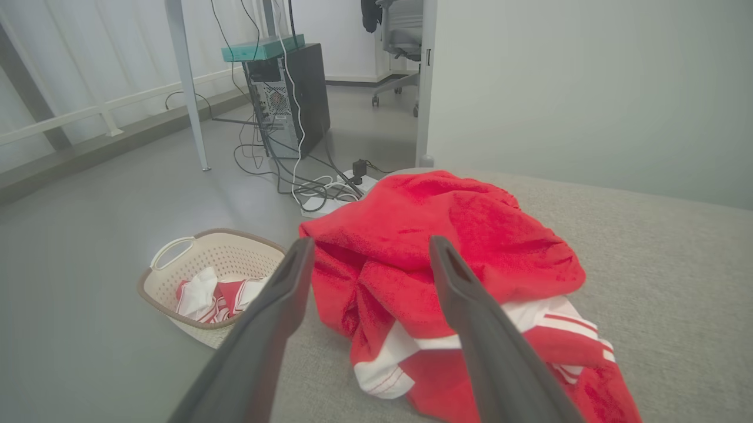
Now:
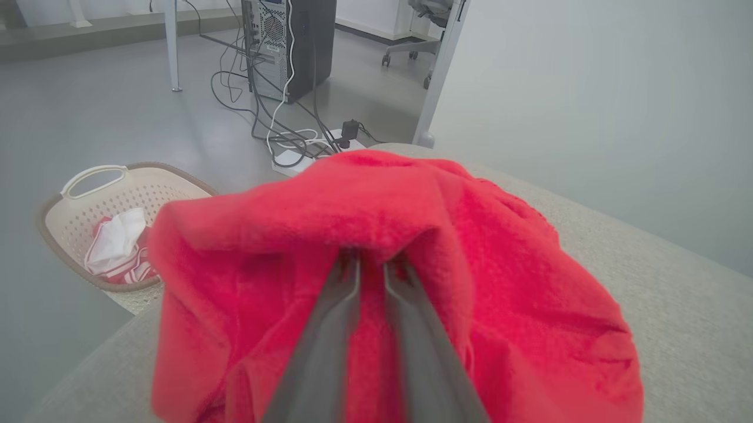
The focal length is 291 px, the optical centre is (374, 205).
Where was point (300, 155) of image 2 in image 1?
[323, 199]
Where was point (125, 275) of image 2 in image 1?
[210, 320]
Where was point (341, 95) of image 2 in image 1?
[344, 141]
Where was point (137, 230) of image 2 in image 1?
[212, 284]
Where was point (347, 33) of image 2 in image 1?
[337, 86]
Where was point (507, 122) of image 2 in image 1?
[490, 131]
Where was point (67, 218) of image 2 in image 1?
[157, 286]
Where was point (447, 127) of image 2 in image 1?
[443, 147]
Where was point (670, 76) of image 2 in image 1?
[606, 66]
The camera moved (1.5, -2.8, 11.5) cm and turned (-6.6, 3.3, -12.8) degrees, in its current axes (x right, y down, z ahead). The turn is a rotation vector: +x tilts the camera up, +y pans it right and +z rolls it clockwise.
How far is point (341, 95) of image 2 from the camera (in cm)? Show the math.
Match in image 1: (344, 141)
Lens distortion: small
With the camera's turn undone = (344, 141) rotated by (6.6, -3.3, 12.8) degrees = (345, 97)
Disparity in x = 345 − 341 = 4 px, too small to triangulate
Estimated depth ≈ 150.5 cm
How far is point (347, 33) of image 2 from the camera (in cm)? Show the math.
Match in image 1: (337, 86)
Lens distortion: small
With the camera's turn undone = (337, 86) rotated by (6.6, -3.3, 12.8) degrees = (350, 36)
Disparity in x = 350 − 347 = 3 px, too small to triangulate
Estimated depth ≈ 242.3 cm
